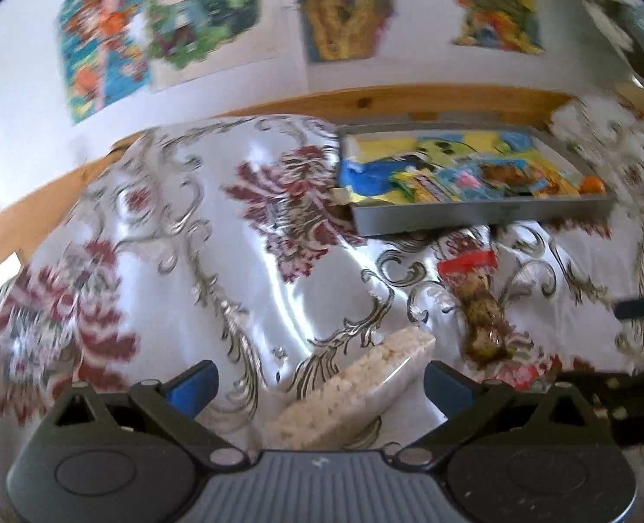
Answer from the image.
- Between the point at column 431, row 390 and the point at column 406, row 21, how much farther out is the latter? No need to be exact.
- About 36 cm
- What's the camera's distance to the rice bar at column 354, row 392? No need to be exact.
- About 18 cm
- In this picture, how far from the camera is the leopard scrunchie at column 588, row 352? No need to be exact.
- I don't see any leopard scrunchie in this image.
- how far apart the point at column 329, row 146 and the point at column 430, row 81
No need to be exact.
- About 32 cm
